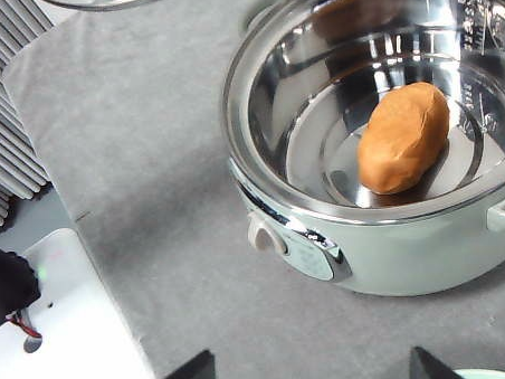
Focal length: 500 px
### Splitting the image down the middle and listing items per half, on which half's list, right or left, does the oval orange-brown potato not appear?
left

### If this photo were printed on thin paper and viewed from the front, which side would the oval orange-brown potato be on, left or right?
right

